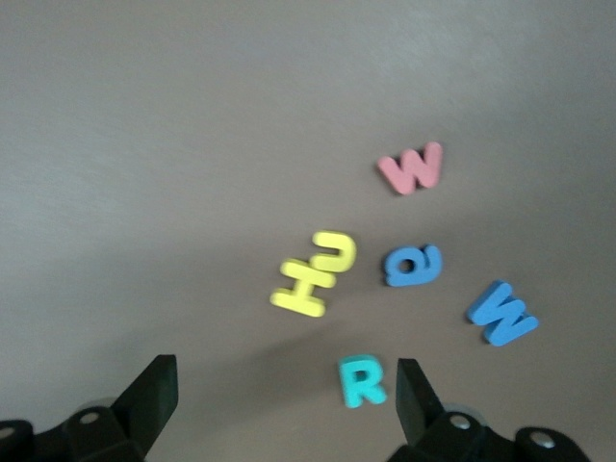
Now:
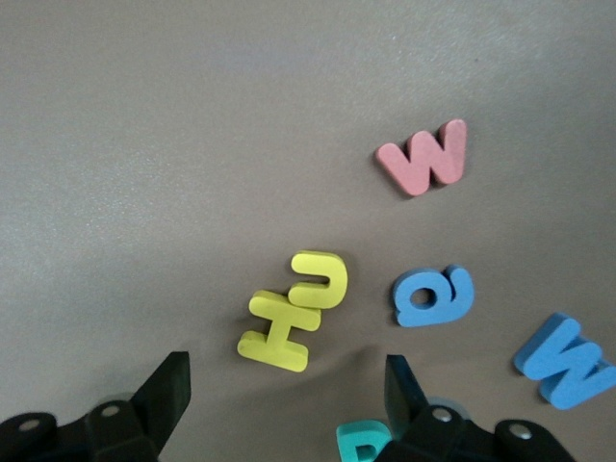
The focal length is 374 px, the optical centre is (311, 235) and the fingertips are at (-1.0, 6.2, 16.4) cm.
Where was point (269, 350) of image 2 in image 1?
[295, 301]
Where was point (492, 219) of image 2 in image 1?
[456, 213]
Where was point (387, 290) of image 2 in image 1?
[381, 260]
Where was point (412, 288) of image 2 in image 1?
[398, 259]
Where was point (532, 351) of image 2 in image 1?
[479, 306]
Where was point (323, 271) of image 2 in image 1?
[337, 245]
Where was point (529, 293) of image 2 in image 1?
[479, 265]
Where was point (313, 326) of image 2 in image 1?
[329, 285]
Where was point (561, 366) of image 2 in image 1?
[498, 316]
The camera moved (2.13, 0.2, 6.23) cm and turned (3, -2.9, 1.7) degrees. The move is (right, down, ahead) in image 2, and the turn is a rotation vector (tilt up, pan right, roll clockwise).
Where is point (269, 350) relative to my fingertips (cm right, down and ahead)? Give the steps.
Match in image 1: (295, 301)
Lens distortion: small
With the camera's turn undone = (295, 301) rotated by (-3, 2.9, -1.7) degrees = (316, 322)
Parallax in x = 316 − 269 = 47 px
Pixels from centre = 316 − 311 = 5 px
Depth = (focal length × move right − pixels from centre × move ahead) / parallax = (374 × 2.13 − 5 × 6.23) / 47 = (796.62 − 31.15) / 47 = 765.47 / 47 = 16.3 cm
Right of the camera = (x − centre x) × depth / focal length = (269 − 311) × 16.3 / 374 = -1.8 cm
Down from the camera = (y − centre y) × depth / focal length = (350 − 235) × 16.3 / 374 = 5.0 cm
From the fingertips = (right, down, depth) − fingertips = (-1.8, 5.0, 16.3) − (-1.0, 6.2, 16.4) = (-0.8, -1.2, -0.1) cm
Between the fingers? maybe
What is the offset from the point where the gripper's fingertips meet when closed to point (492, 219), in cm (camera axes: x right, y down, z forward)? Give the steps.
Match in image 1: (456, 213)
Lens distortion: small
With the camera's turn undone = (456, 213) rotated by (-3, 2.9, -1.7) degrees = (477, 228)
Parallax in x = 477 − 492 = -15 px
Pixels from centre = 477 − 311 = 166 px
Depth = (focal length × move right − pixels from centre × move ahead) / parallax = (374 × 2.13 − 166 × 6.23) / (-15) = (796.62 − 1034.18) / (-15) = -237.56 / (-15) = 15.8 cm
Right of the camera = (x − centre x) × depth / focal length = (492 − 311) × 15.8 / 374 = 7.6 cm
Down from the camera = (y − centre y) × depth / focal length = (219 − 235) × 15.8 / 374 = -0.7 cm
From the fingertips = (right, down, depth) − fingertips = (7.6, -0.7, 15.8) − (-1.0, 6.2, 16.4) = (8.6, -6.9, -0.6) cm
Between the fingers? no
